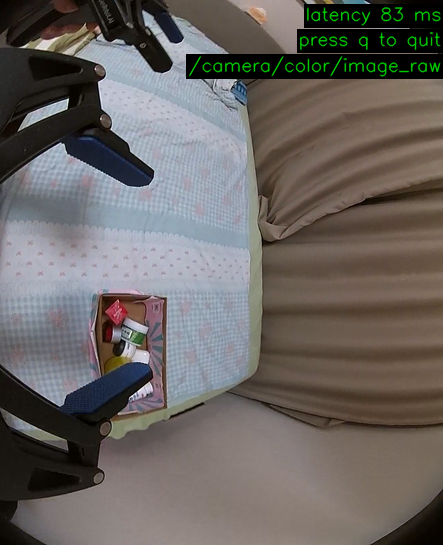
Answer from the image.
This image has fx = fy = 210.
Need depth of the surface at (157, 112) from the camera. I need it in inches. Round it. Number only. 23
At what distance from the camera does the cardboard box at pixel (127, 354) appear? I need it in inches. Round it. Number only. 18
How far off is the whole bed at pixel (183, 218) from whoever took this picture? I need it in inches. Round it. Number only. 27
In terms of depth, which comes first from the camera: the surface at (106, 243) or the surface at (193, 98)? surface at (106, 243)
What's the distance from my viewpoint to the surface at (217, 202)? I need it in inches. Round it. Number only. 31
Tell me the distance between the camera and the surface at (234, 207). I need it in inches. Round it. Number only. 33
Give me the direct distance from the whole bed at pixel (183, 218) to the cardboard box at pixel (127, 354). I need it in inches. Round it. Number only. 18
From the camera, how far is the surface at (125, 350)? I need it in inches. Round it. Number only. 18
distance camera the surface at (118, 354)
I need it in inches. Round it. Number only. 18
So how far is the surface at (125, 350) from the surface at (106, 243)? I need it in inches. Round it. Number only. 11
